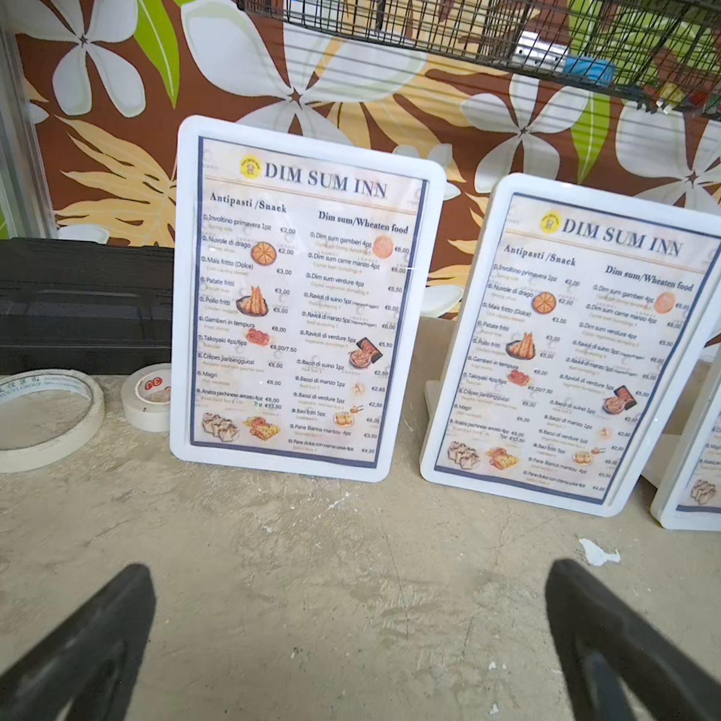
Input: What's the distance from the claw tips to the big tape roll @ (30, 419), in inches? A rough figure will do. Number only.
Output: 13
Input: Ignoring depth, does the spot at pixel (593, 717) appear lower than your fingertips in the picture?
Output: yes
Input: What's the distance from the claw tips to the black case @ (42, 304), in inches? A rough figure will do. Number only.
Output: 14
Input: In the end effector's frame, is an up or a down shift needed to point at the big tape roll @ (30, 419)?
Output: down
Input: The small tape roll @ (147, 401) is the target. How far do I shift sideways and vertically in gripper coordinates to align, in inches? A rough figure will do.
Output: left 6, down 3
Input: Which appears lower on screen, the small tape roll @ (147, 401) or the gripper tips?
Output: the gripper tips
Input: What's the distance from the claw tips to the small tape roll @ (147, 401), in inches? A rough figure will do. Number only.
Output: 11
